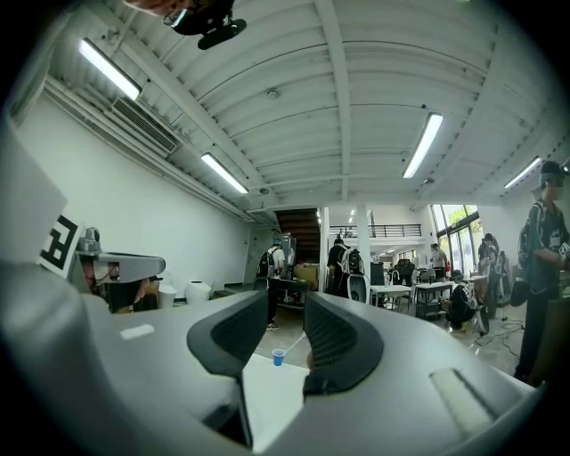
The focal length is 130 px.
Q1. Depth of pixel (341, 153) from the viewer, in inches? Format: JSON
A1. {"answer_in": 72.2}

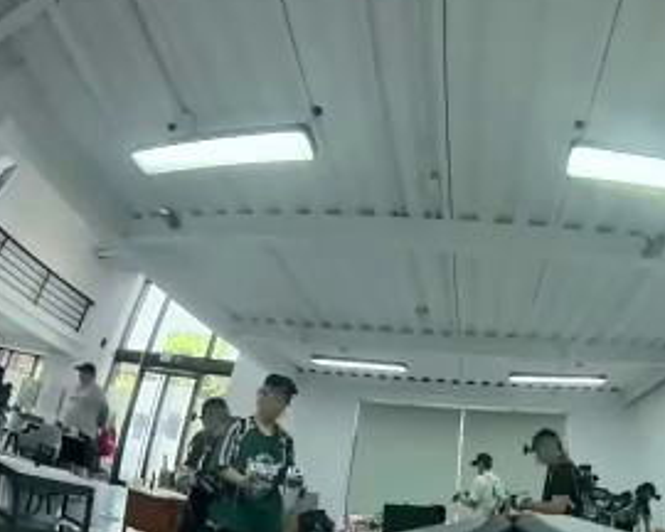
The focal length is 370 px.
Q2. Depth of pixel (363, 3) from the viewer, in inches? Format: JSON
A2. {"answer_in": 60.4}

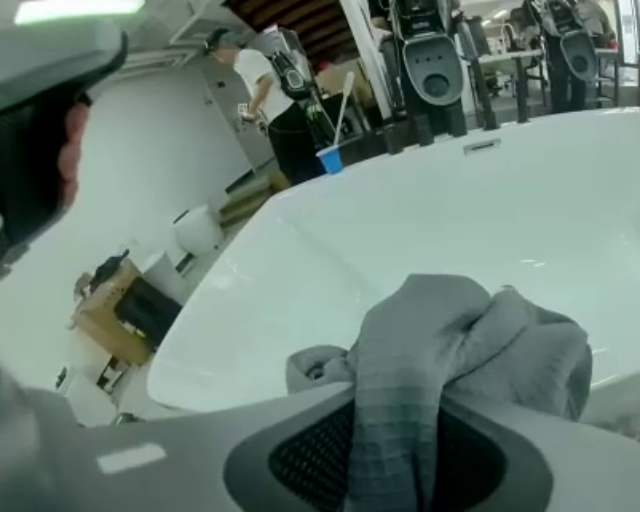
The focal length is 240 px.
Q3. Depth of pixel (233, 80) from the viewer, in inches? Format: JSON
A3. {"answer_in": 160.8}

